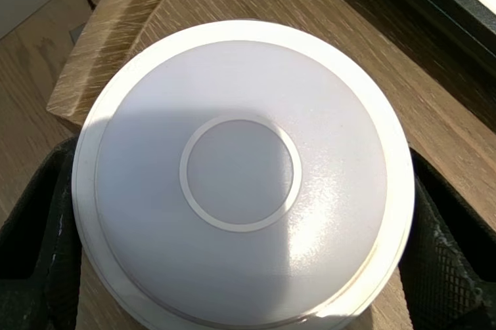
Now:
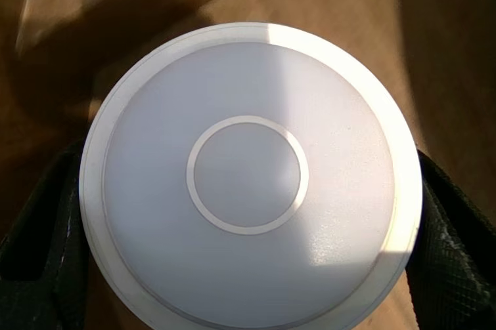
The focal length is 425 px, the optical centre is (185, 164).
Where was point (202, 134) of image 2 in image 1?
moved
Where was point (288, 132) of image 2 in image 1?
moved
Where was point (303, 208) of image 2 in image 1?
moved
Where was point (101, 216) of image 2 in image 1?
moved
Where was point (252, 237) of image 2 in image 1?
moved
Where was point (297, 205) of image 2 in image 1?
moved
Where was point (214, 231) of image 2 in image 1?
moved
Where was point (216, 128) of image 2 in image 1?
moved
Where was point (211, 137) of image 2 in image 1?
moved
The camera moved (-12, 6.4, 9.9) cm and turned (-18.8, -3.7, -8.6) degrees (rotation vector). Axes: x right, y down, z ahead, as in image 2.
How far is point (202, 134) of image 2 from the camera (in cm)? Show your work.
In image 1: it moved, so can't triangulate
Estimated depth ≈ 8.6 cm
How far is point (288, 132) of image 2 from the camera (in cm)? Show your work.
In image 1: it moved, so can't triangulate
Estimated depth ≈ 8.5 cm
